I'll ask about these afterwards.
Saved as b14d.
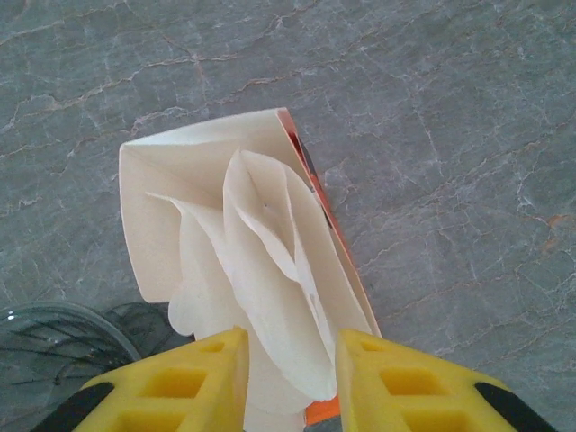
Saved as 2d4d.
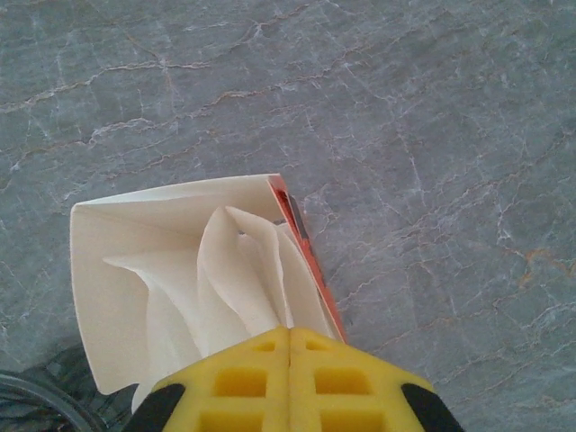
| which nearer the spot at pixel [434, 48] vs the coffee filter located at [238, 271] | coffee filter located at [238, 271] |
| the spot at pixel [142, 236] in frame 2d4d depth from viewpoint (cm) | 10 |
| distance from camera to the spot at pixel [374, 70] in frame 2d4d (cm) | 24 |
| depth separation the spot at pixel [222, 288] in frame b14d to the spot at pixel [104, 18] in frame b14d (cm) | 16 |
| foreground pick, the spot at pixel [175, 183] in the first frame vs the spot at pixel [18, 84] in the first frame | spot at pixel [175, 183] in the first frame |
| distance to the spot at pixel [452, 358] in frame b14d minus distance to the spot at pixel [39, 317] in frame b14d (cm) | 6 |
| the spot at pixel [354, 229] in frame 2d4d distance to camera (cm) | 22 |
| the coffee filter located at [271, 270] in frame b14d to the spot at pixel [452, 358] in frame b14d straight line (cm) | 16 |
